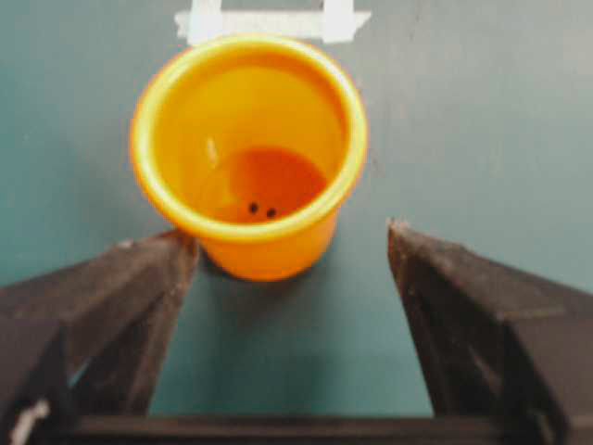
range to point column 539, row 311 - 8.5 centimeters.
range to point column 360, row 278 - 18.5 centimeters.
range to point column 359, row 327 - 17.9 centimeters.
